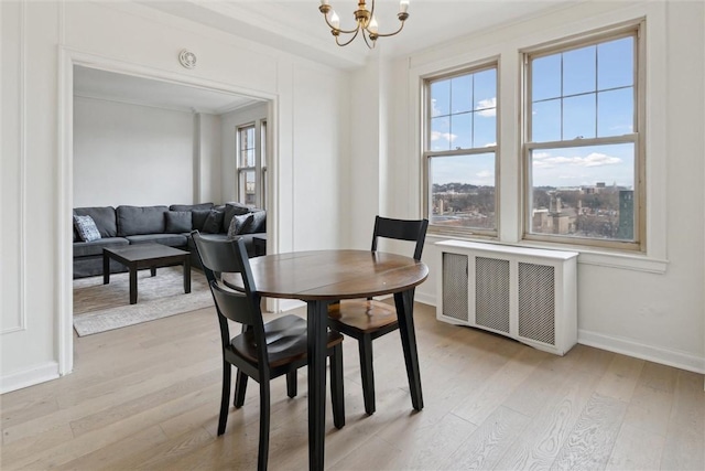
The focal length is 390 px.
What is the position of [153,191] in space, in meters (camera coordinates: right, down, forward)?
(-3.51, -0.78, 6.82)

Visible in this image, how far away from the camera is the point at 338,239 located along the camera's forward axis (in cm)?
429

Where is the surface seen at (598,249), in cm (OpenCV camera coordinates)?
(185, 11, 290)

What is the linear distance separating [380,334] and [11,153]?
7.69 ft

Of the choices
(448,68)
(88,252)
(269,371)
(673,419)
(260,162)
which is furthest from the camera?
(260,162)

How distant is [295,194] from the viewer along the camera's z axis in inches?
151

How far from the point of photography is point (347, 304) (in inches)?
91.2

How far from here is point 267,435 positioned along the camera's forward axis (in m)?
1.55

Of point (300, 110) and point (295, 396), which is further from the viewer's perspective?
point (300, 110)

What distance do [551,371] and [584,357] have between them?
40cm

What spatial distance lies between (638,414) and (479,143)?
241cm

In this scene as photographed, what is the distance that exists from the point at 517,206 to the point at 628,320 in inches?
45.5

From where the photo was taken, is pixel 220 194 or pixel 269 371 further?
pixel 220 194

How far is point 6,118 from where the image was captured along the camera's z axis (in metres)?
2.20

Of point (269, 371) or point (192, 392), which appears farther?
point (192, 392)

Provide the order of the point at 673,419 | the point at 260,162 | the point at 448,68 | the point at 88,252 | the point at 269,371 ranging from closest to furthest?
the point at 269,371, the point at 673,419, the point at 448,68, the point at 88,252, the point at 260,162

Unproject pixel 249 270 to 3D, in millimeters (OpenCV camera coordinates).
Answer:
(-394, 135, 1479)

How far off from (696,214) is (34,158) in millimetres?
4103

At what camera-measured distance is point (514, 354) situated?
109 inches

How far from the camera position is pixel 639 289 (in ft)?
8.88

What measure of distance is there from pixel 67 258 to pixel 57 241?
0.13 metres

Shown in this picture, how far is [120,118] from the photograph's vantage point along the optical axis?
21.1 feet

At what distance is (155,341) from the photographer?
9.86 ft
